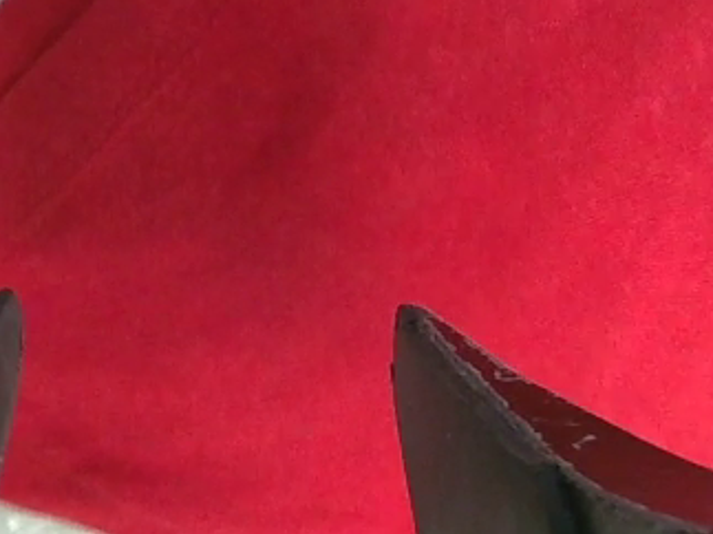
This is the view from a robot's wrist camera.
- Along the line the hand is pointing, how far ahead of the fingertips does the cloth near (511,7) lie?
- 7.2 cm
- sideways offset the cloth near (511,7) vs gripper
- 6.3 cm to the right
